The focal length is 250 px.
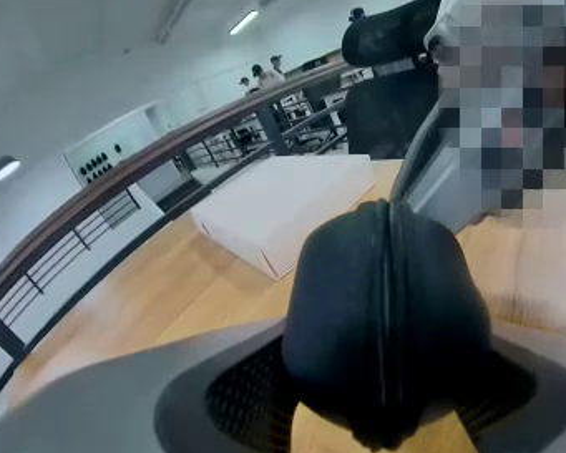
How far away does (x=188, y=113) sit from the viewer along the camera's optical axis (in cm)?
525.4

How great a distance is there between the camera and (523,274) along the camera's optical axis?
158 mm

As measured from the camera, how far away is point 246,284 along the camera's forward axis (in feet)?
1.203

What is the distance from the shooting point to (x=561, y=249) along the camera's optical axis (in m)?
0.144

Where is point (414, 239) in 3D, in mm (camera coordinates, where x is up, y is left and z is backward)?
(-6, -48, -84)

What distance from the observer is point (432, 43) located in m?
0.101

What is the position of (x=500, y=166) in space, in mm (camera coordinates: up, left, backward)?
(21, -79, -68)

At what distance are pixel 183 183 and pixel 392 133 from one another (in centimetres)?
562.6

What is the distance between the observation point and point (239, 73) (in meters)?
5.344

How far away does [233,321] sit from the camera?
32.1 centimetres

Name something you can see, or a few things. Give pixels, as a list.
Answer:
- black glasses case [384,292]

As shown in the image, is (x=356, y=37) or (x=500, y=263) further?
(x=356, y=37)

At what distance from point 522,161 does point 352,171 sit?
331mm

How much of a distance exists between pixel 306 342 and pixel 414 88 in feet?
2.294

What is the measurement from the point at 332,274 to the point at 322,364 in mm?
30

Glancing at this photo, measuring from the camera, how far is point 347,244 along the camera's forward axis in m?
0.091

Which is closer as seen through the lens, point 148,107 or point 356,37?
point 356,37

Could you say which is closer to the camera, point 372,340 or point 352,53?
point 372,340
